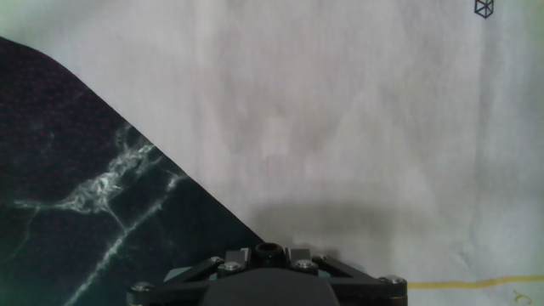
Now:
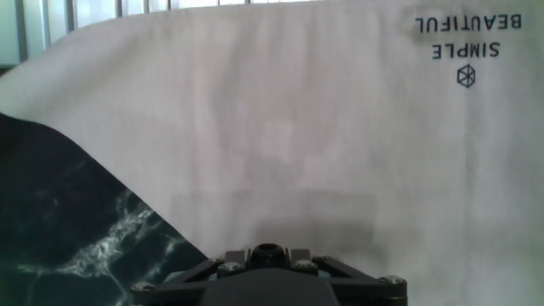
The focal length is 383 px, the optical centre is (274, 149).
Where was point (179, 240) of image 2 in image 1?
[181, 176]
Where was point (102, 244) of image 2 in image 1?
[101, 179]
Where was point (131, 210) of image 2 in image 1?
[131, 145]
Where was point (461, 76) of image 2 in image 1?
[479, 5]
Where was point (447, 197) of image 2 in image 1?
[458, 136]
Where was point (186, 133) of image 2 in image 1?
[188, 63]
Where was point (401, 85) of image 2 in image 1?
[416, 15]
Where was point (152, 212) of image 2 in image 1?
[153, 146]
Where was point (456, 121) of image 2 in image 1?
[472, 55]
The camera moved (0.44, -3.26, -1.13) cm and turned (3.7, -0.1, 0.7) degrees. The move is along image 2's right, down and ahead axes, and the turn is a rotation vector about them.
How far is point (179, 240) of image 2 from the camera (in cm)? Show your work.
Match in image 1: (181, 176)
Lens distortion: small
Without the rotation = (181, 176) rotated by (-3.7, 0.1, -0.7) degrees = (182, 202)
Disparity in y = 202 − 240 = -38 px
Pixels from centre = 202 − 149 = 53 px
Depth = (focal length × move down − pixels from centre × move ahead) ÷ disparity = (383 × (-3.26) − 53 × (-1.13)) ÷ (-38) = (-1248.58 − (-59.89)) ÷ (-38) = -1188.69 ÷ (-38) = 31.3 cm
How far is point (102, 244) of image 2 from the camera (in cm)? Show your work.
Match in image 1: (101, 179)
Lens distortion: small
Without the rotation = (101, 179) rotated by (-3.7, 0.1, -0.7) degrees = (101, 206)
Disparity in y = 206 − 244 = -38 px
Pixels from centre = 206 − 149 = 57 px
Depth = (focal length × move down − pixels from centre × move ahead) ÷ disparity = (383 × (-3.26) − 57 × (-1.13)) ÷ (-38) = (-1248.58 − (-64.41)) ÷ (-38) = -1184.17 ÷ (-38) = 31.2 cm
